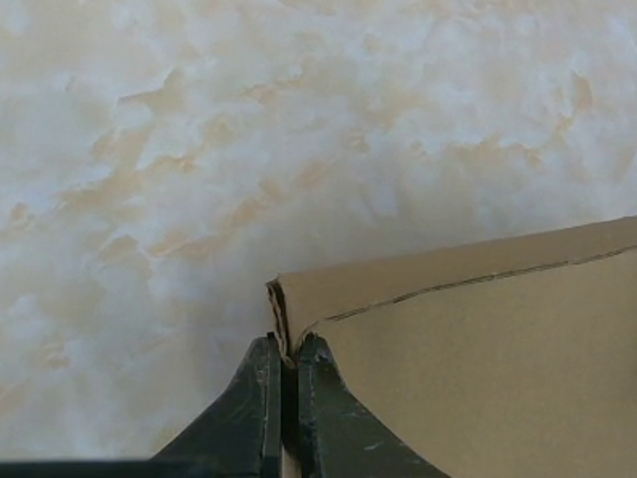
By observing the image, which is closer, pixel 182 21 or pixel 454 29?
pixel 182 21

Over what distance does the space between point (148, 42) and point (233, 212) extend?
0.245 ft

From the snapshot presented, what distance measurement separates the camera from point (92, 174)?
227 millimetres

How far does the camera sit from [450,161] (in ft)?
0.947

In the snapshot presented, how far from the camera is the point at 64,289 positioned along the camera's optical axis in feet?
0.701

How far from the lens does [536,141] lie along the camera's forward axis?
1.021 ft

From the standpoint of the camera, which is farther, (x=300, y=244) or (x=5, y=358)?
(x=300, y=244)

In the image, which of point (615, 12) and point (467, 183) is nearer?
point (467, 183)

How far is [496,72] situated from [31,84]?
0.689 ft

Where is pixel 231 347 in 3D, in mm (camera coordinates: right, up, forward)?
(-32, -40, 231)

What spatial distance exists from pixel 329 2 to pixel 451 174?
94mm

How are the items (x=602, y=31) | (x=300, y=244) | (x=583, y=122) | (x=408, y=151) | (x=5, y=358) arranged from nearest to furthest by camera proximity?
(x=5, y=358), (x=300, y=244), (x=408, y=151), (x=583, y=122), (x=602, y=31)

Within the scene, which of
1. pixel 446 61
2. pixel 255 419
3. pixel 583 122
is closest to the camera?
pixel 255 419

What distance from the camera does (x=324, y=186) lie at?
26.2 centimetres

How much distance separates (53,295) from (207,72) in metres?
0.106

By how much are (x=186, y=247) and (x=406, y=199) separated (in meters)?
0.099

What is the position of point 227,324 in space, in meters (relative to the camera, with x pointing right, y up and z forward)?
(-0.034, -0.032, 0.233)

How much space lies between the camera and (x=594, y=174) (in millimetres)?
321

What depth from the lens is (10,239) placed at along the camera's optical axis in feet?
0.691

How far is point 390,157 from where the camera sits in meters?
0.277

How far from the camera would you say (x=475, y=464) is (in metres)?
0.207

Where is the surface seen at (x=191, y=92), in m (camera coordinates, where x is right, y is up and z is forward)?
(-0.050, 0.058, 0.249)

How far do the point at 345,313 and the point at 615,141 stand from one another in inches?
9.83
